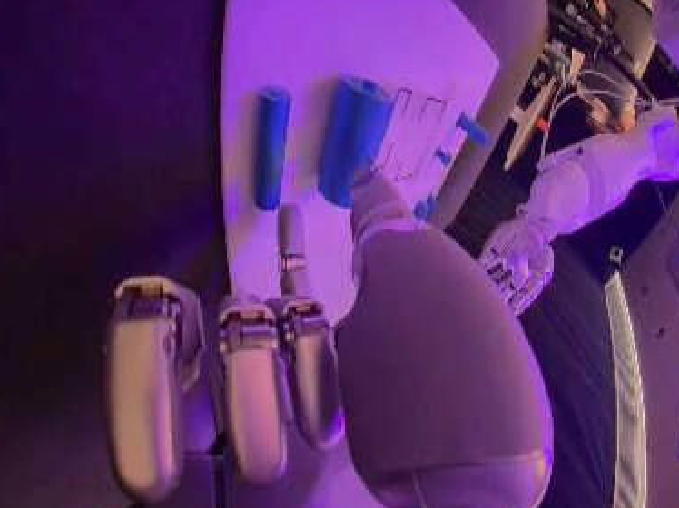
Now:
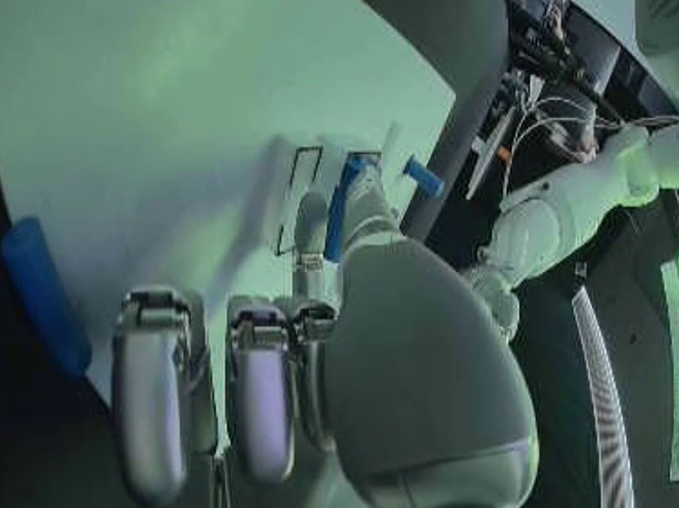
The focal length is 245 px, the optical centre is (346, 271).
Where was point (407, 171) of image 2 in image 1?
[459, 123]
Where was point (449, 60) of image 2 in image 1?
[495, 30]
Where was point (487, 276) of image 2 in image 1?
[525, 230]
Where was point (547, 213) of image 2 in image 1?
[580, 175]
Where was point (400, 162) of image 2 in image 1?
[453, 114]
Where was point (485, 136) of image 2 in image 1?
[525, 106]
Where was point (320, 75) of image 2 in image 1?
[410, 36]
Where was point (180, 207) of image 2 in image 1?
[317, 114]
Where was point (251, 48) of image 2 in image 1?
[375, 12]
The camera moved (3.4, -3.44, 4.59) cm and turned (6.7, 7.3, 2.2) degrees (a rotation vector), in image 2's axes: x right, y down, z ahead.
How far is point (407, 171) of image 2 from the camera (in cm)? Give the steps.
Same point in image 1: (459, 123)
Lens distortion: too large to triangulate
Depth by eye: about 24.5 cm
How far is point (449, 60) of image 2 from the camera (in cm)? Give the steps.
Same point in image 1: (495, 30)
Lens distortion: too large to triangulate
Depth by eye: about 21.2 cm
